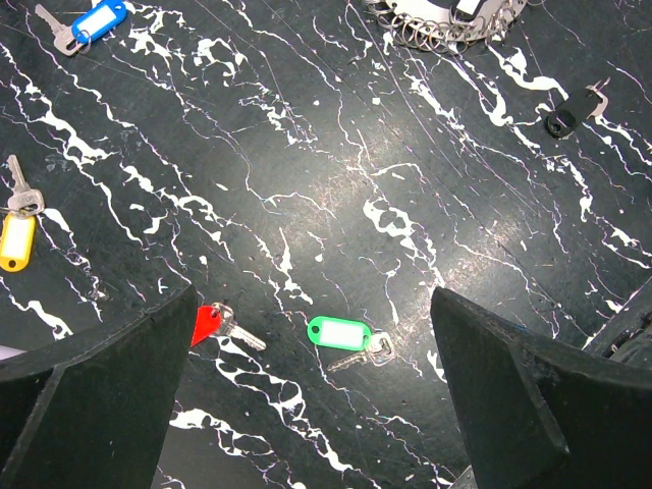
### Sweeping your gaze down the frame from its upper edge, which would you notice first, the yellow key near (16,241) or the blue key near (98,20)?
The blue key.

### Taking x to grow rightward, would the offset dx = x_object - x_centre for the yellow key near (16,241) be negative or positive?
Negative.

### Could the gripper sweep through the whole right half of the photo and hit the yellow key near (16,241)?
No.

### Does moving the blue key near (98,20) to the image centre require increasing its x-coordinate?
Yes.

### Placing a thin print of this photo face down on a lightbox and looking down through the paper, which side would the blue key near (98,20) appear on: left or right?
Right.

